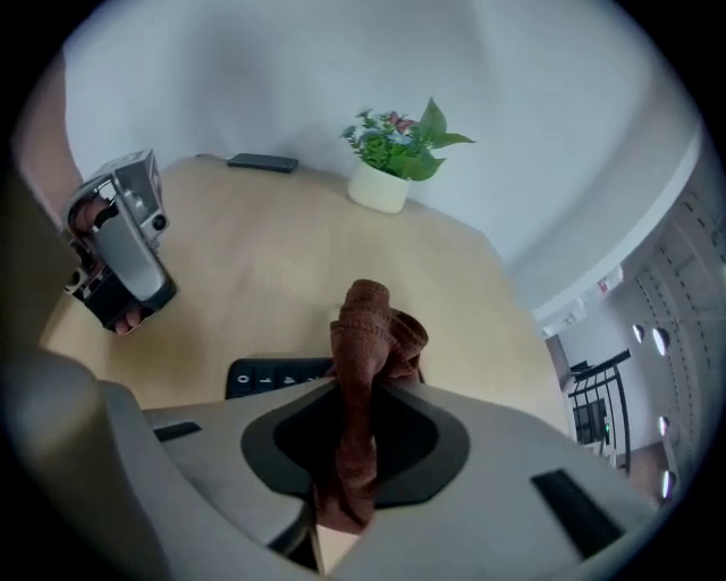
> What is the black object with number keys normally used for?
Typing in numbers
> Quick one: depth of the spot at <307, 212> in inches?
Around 10.1 in.
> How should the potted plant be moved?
Hold it by the pot and keep it upright
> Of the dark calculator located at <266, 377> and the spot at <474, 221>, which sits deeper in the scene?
The spot at <474, 221>, by depth.
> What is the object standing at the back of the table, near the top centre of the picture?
It is a leafy plant with small flowers in a white pot.
